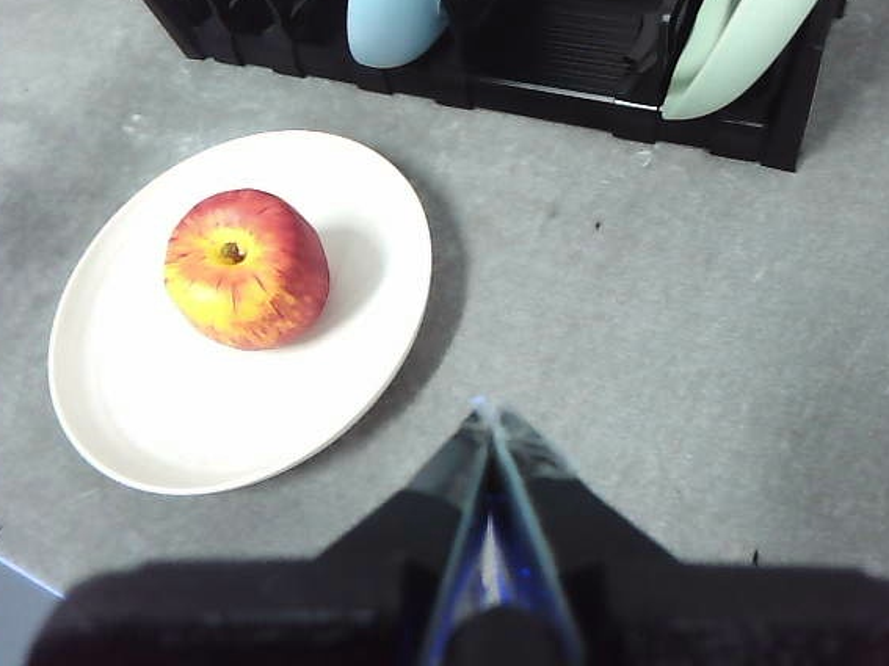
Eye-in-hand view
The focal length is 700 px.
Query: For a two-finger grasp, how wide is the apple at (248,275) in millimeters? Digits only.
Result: 74
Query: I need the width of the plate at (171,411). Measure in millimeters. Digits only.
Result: 198
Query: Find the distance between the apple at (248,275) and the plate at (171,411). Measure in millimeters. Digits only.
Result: 90
